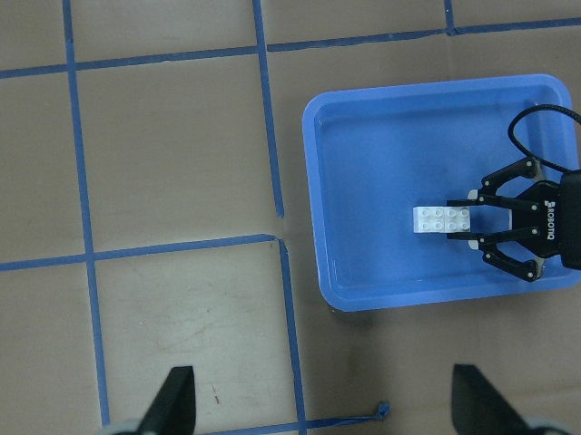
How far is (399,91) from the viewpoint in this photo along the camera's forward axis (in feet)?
1.663

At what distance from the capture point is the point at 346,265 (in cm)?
53.1

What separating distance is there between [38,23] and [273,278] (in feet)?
1.447

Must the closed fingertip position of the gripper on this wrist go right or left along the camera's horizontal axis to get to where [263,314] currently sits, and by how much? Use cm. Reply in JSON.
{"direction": "left", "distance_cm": 5.0}

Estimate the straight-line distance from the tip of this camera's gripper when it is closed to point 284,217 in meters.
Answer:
0.377

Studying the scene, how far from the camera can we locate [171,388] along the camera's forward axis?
4.98 inches

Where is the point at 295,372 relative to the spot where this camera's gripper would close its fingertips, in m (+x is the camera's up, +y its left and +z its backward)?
(-0.138, 0.011, -0.367)

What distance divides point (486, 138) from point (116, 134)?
472 mm

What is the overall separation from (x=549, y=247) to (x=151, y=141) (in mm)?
465

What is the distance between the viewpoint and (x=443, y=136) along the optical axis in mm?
540

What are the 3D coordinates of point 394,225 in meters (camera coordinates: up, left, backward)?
(-0.011, -0.127, -0.535)

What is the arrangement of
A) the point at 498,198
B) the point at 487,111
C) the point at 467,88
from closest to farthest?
1. the point at 498,198
2. the point at 467,88
3. the point at 487,111

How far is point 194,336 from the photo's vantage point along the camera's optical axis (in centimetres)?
52.5

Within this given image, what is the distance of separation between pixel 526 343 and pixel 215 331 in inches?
15.65

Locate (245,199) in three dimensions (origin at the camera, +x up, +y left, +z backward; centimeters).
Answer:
(2.2, 6.2, -53.1)

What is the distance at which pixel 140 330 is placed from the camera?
52.3 cm

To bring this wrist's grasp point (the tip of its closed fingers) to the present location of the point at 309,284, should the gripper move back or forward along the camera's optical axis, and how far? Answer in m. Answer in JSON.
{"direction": "forward", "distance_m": 0.370}

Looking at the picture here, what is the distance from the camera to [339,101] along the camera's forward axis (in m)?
0.505

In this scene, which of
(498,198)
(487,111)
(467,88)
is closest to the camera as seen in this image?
(498,198)

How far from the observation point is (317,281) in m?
0.530

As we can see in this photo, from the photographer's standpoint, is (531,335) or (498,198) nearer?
(498,198)

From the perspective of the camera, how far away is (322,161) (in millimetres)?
532

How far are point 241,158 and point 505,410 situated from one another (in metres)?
0.455

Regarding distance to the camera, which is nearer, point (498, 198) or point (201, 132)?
point (498, 198)

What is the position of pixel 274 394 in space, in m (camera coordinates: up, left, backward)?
(-0.223, 0.025, -0.525)

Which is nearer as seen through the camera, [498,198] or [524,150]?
[498,198]

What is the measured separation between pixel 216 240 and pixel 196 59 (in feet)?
0.763
